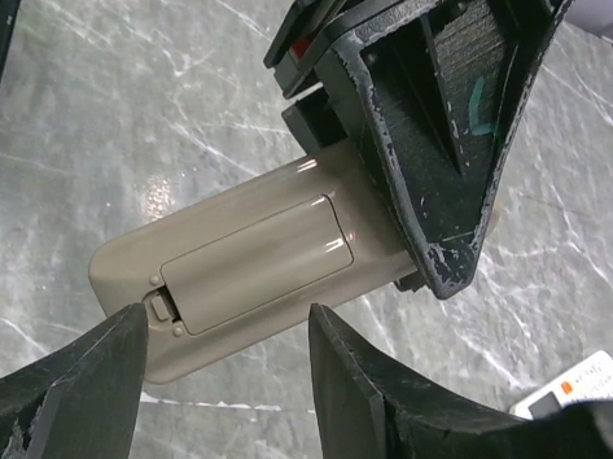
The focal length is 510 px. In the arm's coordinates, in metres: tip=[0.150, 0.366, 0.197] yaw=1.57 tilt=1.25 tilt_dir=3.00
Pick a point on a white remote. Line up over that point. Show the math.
White remote: at (595, 380)
Spot straight below the gripper: (219, 322)
Error right in the picture ~ 0.413 m
Error up in the picture ~ 0.018 m (measured in the arm's xy plane; from this camera angle, the point appears below the landing spot)
Picture right, in the arm's axes = (cos(yaw), sin(yaw)) = (cos(1.57), sin(1.57)) = (0.001, 1.000)
Picture up, in the arm's axes = (-sin(yaw), cos(yaw)) = (-1.000, 0.001)
Move = error right * picture right + error up * picture up = 0.413 * (0.001, 1.000) + 0.018 * (-1.000, 0.001) = (-0.018, 0.413) m
Goal = tip + move = (0.150, 0.366) + (-0.018, 0.413) = (0.132, 0.779) m
Length of the move = sqrt((-0.018)**2 + 0.413**2) = 0.413 m
Lined up before the move (within 0.02 m)? 0.413 >= 0.02, so no
